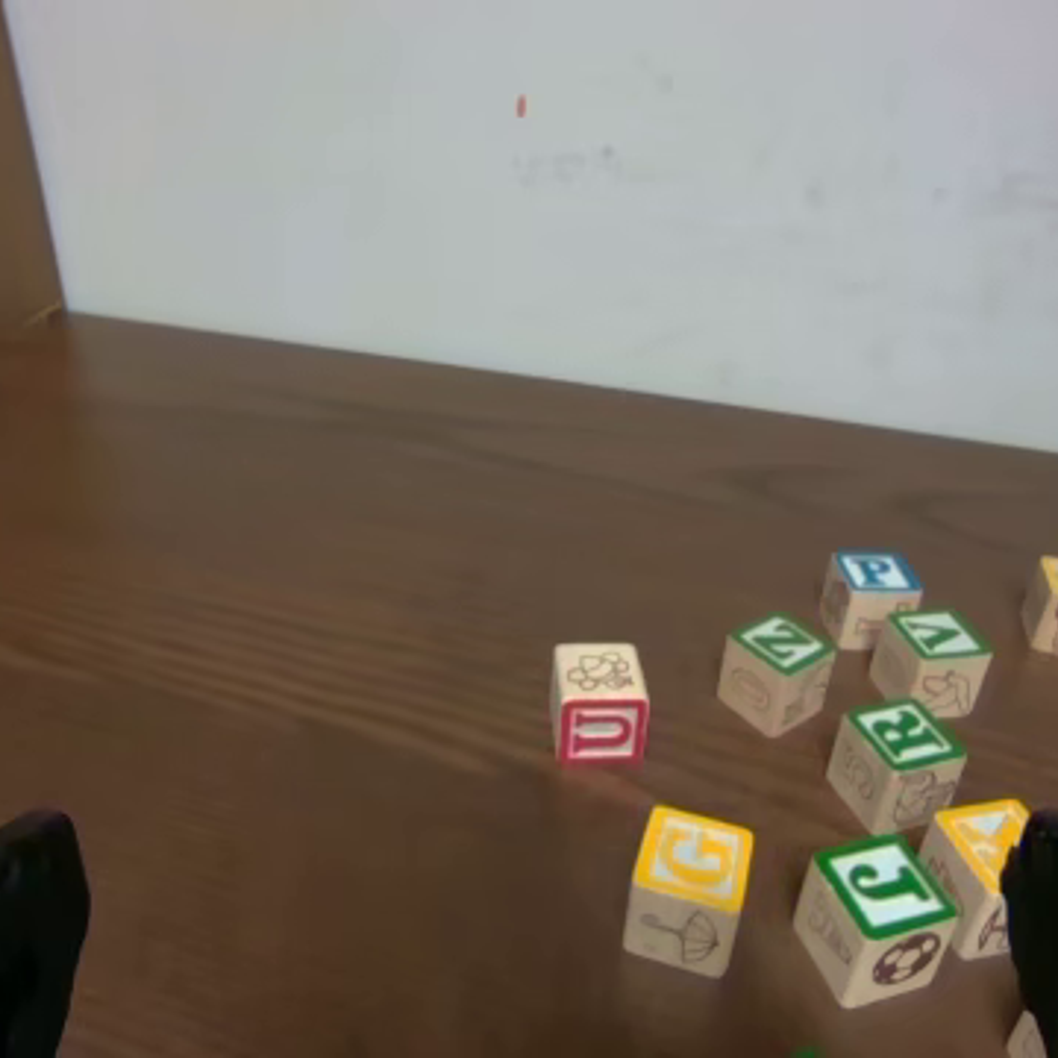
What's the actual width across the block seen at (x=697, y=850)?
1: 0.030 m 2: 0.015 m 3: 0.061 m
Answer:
1: 0.030 m
